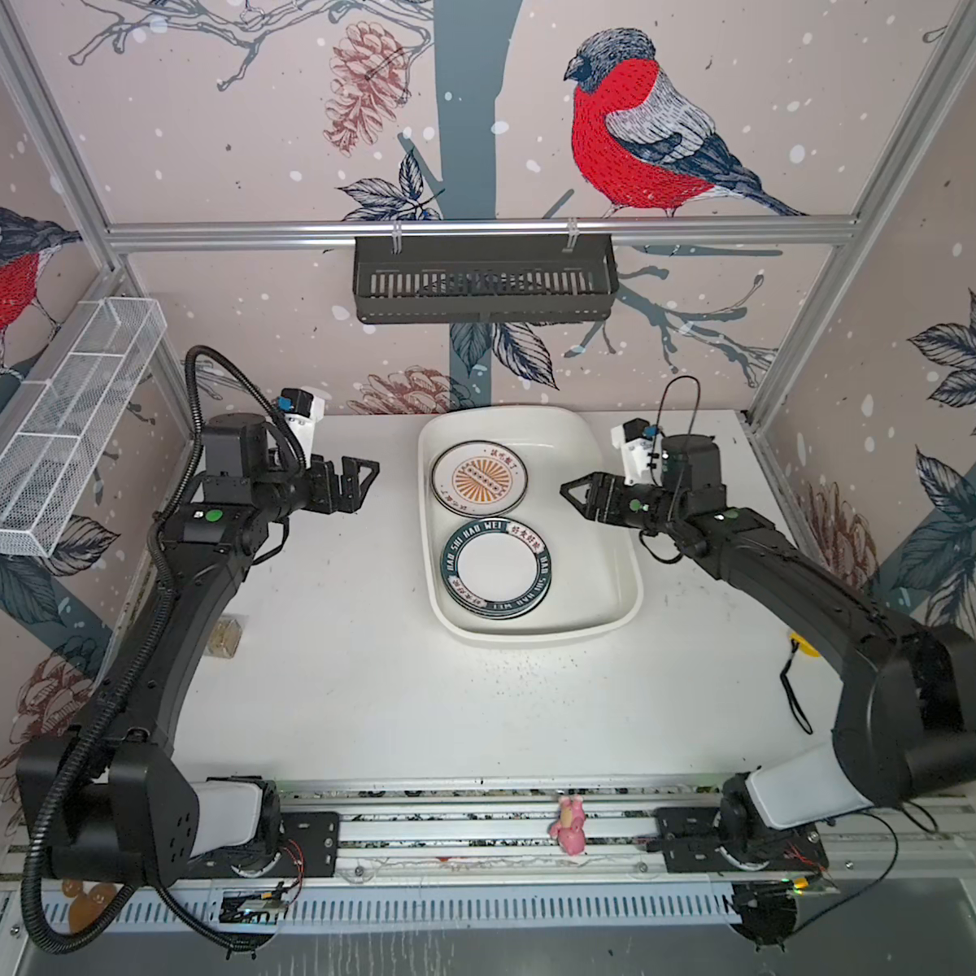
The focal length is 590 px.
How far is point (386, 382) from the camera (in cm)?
121.5
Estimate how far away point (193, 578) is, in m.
0.514
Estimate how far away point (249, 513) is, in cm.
58.1
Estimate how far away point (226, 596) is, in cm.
54.6
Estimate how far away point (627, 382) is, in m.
1.223
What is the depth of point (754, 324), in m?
1.098
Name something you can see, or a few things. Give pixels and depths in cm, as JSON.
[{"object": "orange sunburst plate", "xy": [471, 477], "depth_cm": 111.7}, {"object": "black hanging wire basket", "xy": [443, 289], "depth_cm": 107.3}]
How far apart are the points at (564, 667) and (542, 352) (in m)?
0.597
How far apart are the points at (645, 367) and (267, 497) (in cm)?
84.6
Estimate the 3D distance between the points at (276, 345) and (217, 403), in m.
0.212
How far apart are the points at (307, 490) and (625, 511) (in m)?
0.406
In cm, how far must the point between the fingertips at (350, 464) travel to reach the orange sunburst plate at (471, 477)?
36.2
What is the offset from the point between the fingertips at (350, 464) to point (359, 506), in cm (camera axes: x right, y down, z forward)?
2.2, 5.3, -7.4
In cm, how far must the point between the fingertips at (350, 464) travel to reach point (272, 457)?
11.0
